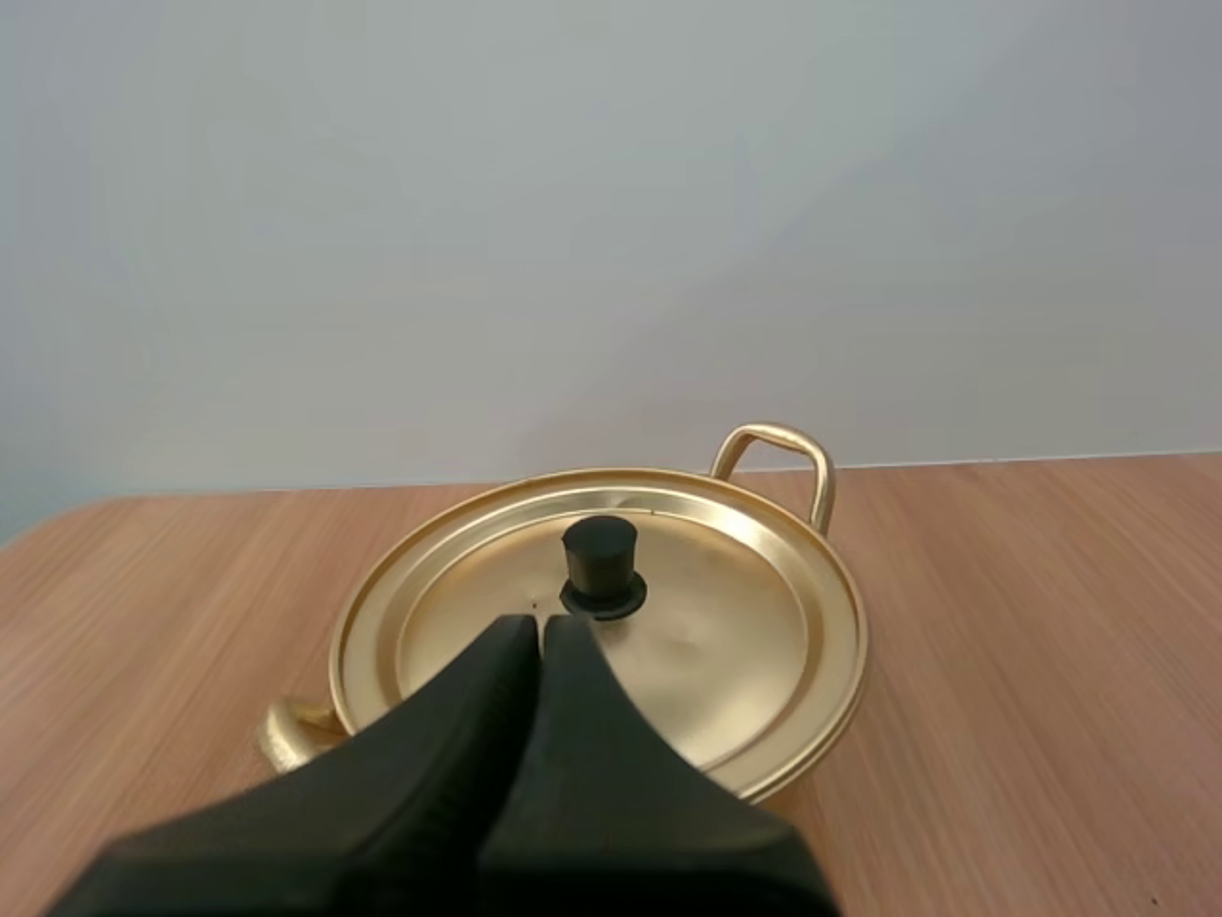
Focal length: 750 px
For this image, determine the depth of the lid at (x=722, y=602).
24.2 centimetres

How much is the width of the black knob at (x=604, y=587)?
1.9 centimetres

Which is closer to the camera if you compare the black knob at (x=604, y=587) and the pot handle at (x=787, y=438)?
the black knob

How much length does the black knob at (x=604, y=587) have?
3.1 centimetres

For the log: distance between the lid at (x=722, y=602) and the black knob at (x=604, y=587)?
4.3 centimetres

